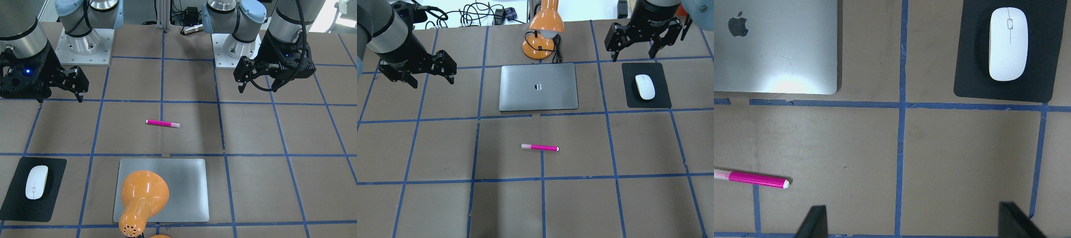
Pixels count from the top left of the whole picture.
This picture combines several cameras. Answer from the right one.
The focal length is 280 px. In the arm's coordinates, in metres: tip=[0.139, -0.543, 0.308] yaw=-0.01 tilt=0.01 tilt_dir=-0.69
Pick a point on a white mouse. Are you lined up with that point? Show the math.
White mouse: pixel (1008, 44)
Spot straight below the gripper: (897, 124)
Error right in the image ≈ 0.171 m
Error up in the image ≈ 0.125 m
Image right, in the arm's axes = (cos(yaw), sin(yaw)) = (cos(-0.01), sin(-0.01)) = (1.000, -0.010)
Image up, in the arm's axes = (-sin(yaw), cos(yaw)) = (0.010, 1.000)
Move = error right × image right + error up × image up = 0.171 × (1.000, -0.010) + 0.125 × (0.010, 1.000) = (0.172, 0.123) m
Goal = tip + move = (0.139, -0.543) + (0.172, 0.123) = (0.311, -0.420) m
Length of the move = √(0.172² + 0.123²) = 0.211 m
Lined up (within 0.02 m)? 0.211 ≥ 0.02, so no
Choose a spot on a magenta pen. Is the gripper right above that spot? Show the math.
Magenta pen: pixel (748, 176)
Spot straight below the gripper: (897, 124)
Error right in the image ≈ -0.251 m
Error up in the image ≈ -0.083 m
Image right, in the arm's axes = (cos(yaw), sin(yaw)) = (cos(-0.01), sin(-0.01)) = (1.000, -0.010)
Image up, in the arm's axes = (-sin(yaw), cos(yaw)) = (0.010, 1.000)
Move = error right × image right + error up × image up = -0.251 × (1.000, -0.010) + (-0.083) × (0.010, 1.000) = (-0.252, -0.080) m
Goal = tip + move = (0.139, -0.543) + (-0.252, -0.080) = (-0.113, -0.623) m
Length of the move = √((-0.252)² + (-0.080)²) = 0.264 m
Lined up (within 0.02 m)? 0.264 ≥ 0.02, so no
